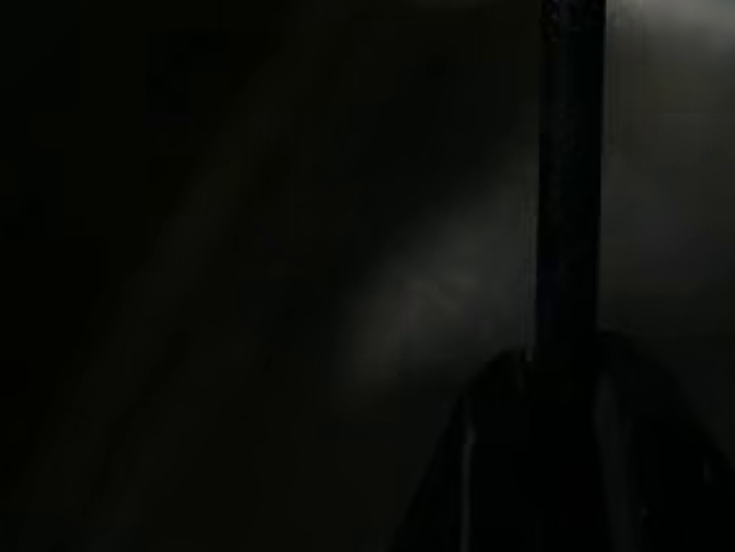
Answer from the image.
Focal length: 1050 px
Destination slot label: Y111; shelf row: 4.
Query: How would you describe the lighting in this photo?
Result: The photo is very dark, with only faint patches of dim grey light.
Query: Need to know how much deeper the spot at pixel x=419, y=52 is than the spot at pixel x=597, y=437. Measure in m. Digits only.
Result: 0.261
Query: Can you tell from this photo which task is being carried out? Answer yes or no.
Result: No
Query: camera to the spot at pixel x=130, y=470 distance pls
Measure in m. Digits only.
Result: 0.326
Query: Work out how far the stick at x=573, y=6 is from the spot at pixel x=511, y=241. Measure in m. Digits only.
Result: 0.241
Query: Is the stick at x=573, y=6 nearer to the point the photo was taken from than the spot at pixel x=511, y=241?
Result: yes
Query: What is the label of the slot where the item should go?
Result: Y111
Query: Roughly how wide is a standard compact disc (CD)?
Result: A standard CD is about 12 centimetres across.
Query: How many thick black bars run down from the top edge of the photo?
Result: Just one
